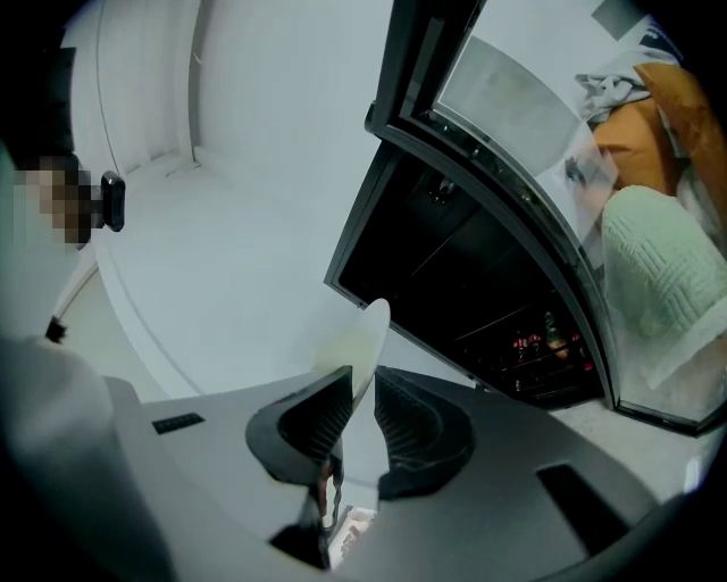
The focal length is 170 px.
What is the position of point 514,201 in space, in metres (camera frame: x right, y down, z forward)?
(0.128, -0.069, 0.110)

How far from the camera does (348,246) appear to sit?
11.50 inches

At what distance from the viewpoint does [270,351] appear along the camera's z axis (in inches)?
20.44

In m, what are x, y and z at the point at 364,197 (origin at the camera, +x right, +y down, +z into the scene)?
(0.001, -0.117, 0.220)

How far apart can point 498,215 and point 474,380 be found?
1.569 ft

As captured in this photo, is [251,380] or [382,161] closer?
[382,161]

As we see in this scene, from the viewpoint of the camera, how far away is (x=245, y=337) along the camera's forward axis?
513 millimetres

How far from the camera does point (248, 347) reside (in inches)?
19.97

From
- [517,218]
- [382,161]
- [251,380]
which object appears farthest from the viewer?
[251,380]

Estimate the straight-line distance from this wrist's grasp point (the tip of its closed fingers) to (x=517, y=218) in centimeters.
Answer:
17.8

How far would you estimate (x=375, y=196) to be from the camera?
214 mm

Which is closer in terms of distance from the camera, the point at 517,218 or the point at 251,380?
the point at 517,218

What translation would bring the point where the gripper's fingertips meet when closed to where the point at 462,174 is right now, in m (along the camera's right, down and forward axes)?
(0.091, -0.145, 0.013)

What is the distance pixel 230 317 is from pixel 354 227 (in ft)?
1.870

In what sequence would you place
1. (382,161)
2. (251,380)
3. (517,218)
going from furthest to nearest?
(251,380), (382,161), (517,218)

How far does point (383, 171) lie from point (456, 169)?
94 mm

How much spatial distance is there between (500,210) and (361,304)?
328mm

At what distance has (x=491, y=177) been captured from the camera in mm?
109

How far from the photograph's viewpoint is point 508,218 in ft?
0.394

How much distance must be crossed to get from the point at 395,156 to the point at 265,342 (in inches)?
24.38

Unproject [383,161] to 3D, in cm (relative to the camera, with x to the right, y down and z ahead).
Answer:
(2.3, -14.3, 17.8)

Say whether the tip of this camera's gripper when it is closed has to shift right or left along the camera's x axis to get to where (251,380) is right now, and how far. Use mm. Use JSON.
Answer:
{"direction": "left", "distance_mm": 371}

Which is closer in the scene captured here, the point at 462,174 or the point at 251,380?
the point at 462,174

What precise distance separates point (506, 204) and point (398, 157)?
124mm

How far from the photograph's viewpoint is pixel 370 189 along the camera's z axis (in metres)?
0.209

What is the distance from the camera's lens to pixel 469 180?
0.120 m
